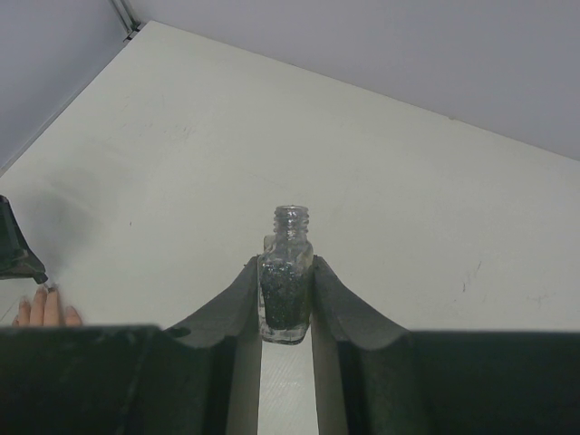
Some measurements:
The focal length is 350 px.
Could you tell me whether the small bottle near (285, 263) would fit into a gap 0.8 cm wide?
No
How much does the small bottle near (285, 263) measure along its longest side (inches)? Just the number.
1.8
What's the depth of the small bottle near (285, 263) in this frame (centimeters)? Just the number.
11.5
